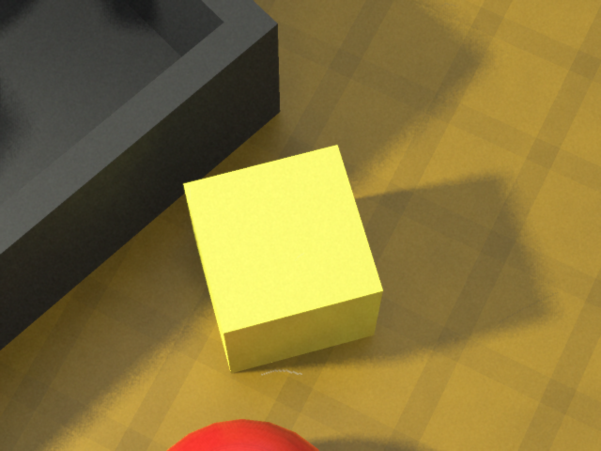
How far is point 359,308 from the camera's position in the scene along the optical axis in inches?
18.82

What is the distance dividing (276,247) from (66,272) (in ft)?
0.294

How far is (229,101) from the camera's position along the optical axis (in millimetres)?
502

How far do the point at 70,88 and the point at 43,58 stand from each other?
19 mm

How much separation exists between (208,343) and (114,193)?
7.4 cm

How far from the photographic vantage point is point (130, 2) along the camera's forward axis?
1.841 feet

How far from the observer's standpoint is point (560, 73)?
1.833 ft

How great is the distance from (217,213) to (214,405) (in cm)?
8.1

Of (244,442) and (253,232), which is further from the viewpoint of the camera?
(253,232)

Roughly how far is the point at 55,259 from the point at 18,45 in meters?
0.115

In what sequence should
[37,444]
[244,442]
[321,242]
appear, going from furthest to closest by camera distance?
[37,444] > [321,242] > [244,442]

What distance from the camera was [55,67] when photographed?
0.556m

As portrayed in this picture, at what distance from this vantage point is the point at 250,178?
0.480m

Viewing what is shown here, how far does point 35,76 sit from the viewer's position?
1.818 ft

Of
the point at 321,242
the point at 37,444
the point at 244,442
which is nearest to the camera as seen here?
the point at 244,442

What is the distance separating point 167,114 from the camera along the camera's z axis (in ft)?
1.540

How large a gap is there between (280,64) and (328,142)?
41 millimetres

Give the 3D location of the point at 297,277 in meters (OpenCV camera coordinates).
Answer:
(-0.001, 0.018, 0.467)

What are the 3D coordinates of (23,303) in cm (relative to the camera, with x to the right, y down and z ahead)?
(-10.4, 2.9, 49.8)

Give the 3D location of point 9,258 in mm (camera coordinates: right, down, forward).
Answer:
(-100, 12, 460)

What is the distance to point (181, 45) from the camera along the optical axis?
0.546 metres

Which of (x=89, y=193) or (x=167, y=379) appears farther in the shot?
(x=167, y=379)
